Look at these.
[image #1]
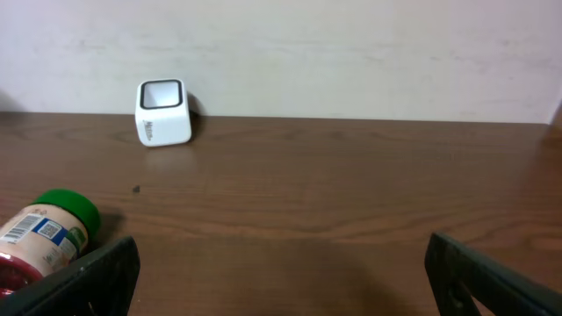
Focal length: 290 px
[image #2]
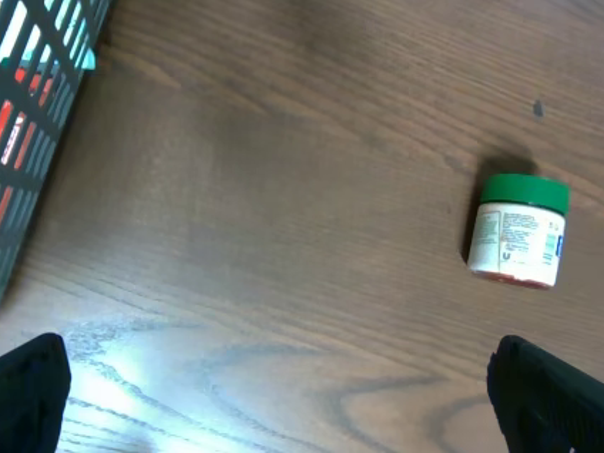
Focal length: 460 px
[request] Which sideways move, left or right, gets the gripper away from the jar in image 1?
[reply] right
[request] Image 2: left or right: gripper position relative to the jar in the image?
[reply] left
